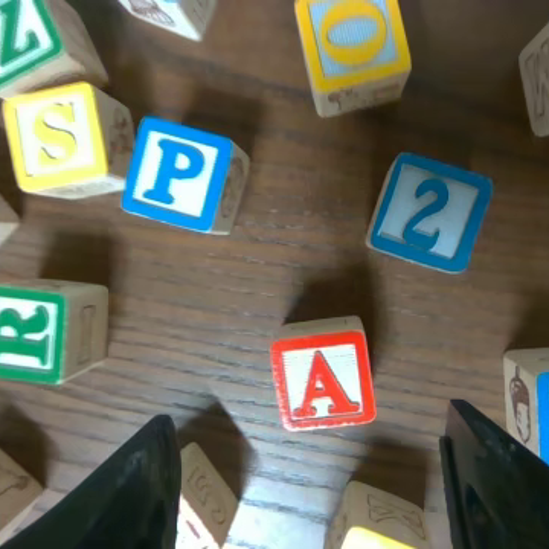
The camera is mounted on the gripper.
A gripper closing on the block at pixel [433, 199] needs an opening of about 3 cm.
